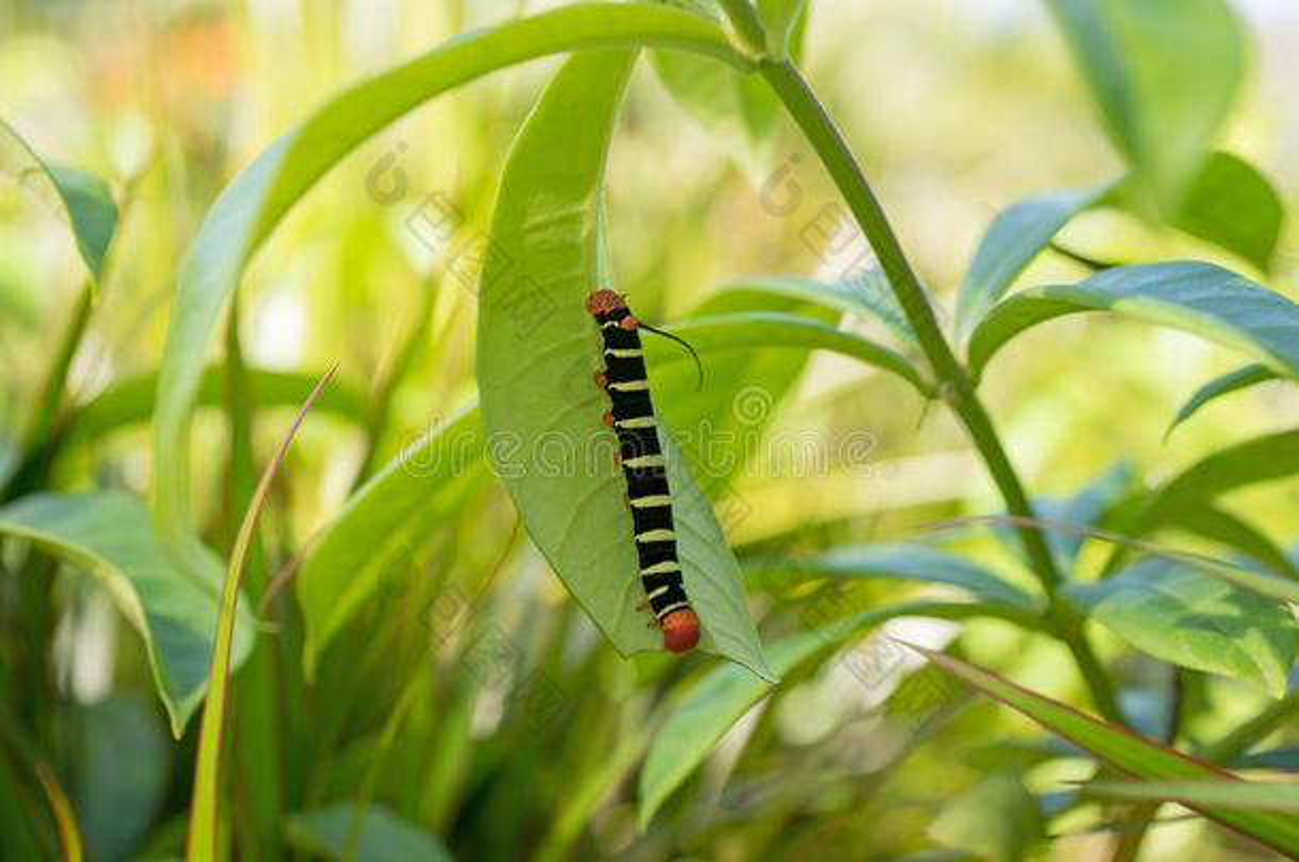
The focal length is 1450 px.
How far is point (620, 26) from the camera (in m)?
0.324
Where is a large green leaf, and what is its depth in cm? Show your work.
Location: (567, 354)
Edges: (533, 111), (639, 648)
Size in pixels = √((639 - 533)² + (648 - 111)²) = 547 px
True size ≈ 13.8 cm
Depth = focal length · true size / size in pixels = 1450 · 13.8 / 547 = 36.6 cm
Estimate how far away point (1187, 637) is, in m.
0.383
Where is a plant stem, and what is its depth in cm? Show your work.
Location: (931, 350)
Edges: (746, 5), (1116, 720)
Size in pixels = √((1116 - 746)² + (720 - 5)²) = 805 px
True size ≈ 21.4 cm
Depth = focal length · true size / size in pixels = 1450 · 21.4 / 805 = 38.5 cm
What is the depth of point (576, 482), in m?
0.367
